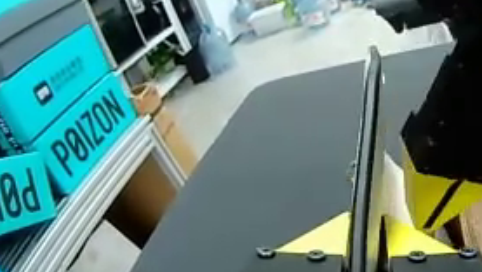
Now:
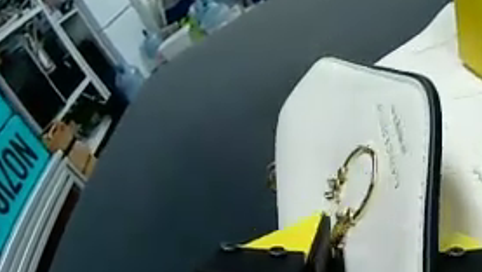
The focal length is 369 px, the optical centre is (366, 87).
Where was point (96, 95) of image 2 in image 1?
[177, 44]
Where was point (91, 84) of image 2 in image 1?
[174, 34]
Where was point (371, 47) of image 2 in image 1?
hidden
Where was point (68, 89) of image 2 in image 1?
[151, 33]
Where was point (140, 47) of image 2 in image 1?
[230, 12]
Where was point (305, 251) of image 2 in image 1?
on the gripper
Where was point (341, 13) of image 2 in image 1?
hidden
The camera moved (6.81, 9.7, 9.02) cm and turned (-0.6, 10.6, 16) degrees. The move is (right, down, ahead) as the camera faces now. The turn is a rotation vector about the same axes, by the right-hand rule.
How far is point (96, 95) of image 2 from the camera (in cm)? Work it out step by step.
Match in image 1: (177, 44)
Lens distortion: too large to triangulate
Estimated depth ~ 295.7 cm
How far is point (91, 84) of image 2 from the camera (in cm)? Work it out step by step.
Match in image 1: (174, 34)
Lens distortion: too large to triangulate
Estimated depth ~ 294.1 cm
